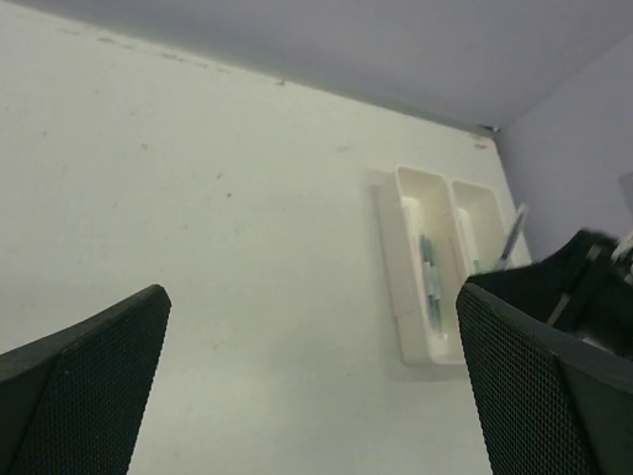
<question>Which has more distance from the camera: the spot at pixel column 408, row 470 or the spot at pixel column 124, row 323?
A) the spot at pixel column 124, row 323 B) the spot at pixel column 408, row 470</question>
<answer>B</answer>
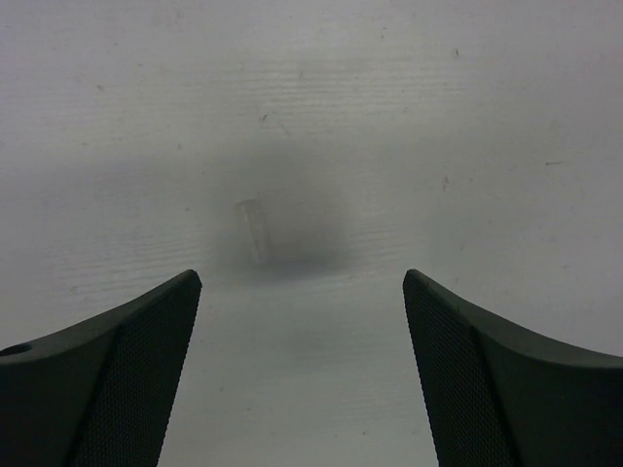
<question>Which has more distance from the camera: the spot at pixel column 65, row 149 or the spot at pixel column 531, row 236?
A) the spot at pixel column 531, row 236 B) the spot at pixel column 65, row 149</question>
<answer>A</answer>
